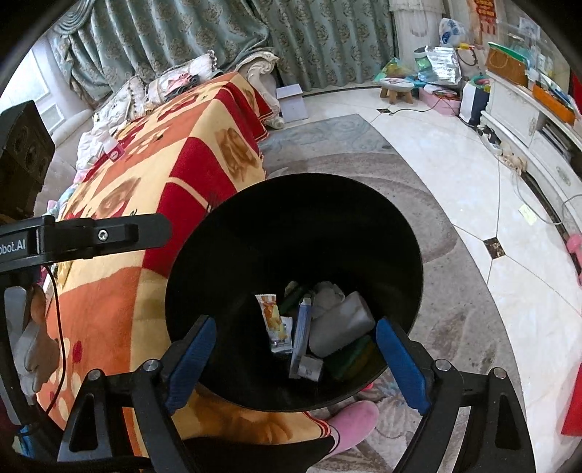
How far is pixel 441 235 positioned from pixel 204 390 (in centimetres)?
77.0

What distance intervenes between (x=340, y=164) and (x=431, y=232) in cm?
49.6

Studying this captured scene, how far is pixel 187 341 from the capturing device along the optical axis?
8.6cm

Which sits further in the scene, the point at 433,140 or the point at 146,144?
the point at 433,140

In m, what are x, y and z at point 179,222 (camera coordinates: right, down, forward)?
(-0.136, -0.043, 0.243)

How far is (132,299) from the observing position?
0.535 ft

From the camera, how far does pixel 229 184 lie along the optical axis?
0.414 meters

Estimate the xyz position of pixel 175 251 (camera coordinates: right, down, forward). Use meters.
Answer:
(-0.130, -0.008, 0.224)

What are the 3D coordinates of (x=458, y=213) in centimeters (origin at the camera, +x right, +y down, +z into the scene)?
(62.0, -17.0, 66.4)

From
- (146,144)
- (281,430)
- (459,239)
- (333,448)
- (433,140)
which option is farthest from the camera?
(433,140)

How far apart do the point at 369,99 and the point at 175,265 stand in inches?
70.15

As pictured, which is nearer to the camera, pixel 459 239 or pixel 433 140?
pixel 459 239

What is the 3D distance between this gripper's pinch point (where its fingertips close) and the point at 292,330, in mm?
173

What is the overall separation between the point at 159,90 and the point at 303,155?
1317mm

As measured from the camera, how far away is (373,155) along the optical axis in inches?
36.07

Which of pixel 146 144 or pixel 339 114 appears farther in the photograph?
pixel 339 114

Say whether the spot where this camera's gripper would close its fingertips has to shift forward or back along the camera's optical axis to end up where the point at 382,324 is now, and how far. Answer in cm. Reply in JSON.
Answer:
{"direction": "back", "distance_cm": 2.4}

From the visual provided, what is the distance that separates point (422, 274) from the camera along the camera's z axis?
0.123 metres

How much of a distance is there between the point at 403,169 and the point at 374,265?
32.31 inches

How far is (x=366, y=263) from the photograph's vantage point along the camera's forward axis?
23.8 cm

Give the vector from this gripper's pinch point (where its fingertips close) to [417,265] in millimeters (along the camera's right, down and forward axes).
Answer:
(83, -32, 7)

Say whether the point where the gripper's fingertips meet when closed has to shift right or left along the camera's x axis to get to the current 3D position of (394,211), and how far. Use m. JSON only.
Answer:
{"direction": "right", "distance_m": 0.078}

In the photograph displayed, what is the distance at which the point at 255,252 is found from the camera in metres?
0.260

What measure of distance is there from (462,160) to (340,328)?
110.7 centimetres

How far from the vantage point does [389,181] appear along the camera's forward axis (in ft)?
2.655

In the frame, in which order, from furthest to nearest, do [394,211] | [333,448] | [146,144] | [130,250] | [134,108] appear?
[134,108] → [146,144] → [333,448] → [394,211] → [130,250]

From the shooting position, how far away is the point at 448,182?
746mm
